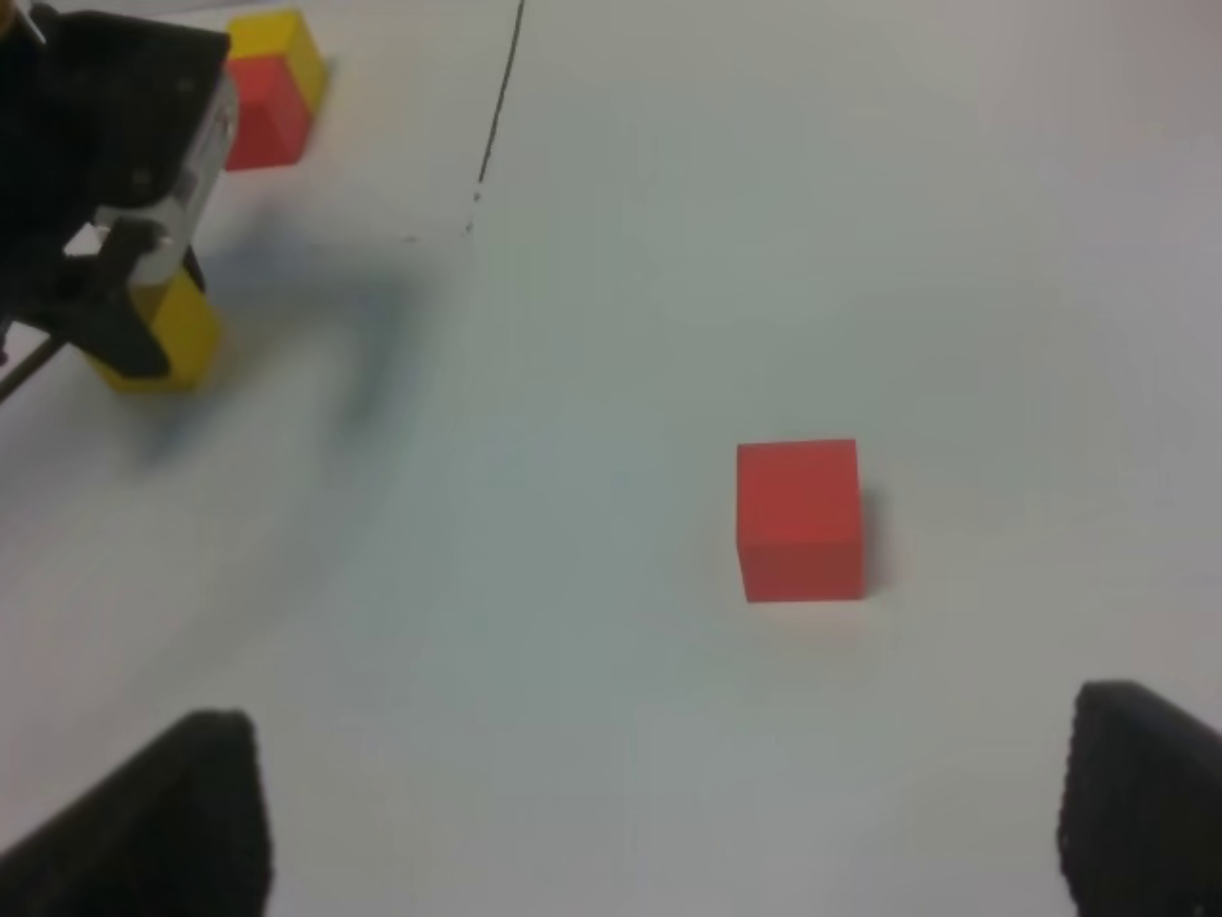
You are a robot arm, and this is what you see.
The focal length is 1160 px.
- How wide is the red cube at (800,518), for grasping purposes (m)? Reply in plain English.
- The true width of the red cube at (800,518) is 0.040 m.
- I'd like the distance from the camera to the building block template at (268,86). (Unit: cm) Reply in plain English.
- Looking through the camera, the building block template at (268,86) is about 56.4 cm away.
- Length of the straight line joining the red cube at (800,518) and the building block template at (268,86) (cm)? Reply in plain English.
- The building block template at (268,86) lies at a distance from the red cube at (800,518) of about 35.6 cm.
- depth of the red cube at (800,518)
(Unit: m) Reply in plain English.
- The red cube at (800,518) lies at roughly 0.373 m from the camera.
